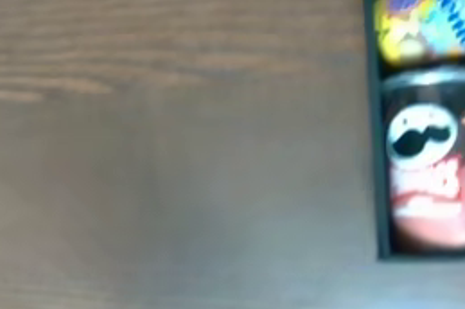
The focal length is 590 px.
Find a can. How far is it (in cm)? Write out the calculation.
Location: (449, 164)
Opposite edges: (442, 67), (453, 248)
Size in pixels = sqrt((453 - 442)**2 + (248 - 67)**2) = 181 px
True size ~ 10.2 cm
Distance from the camera = focal length * true size / size in pixels = 590 * 10.2 / 181 = 33.2 cm
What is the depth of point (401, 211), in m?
0.34
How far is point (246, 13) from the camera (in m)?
0.43
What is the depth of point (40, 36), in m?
0.47
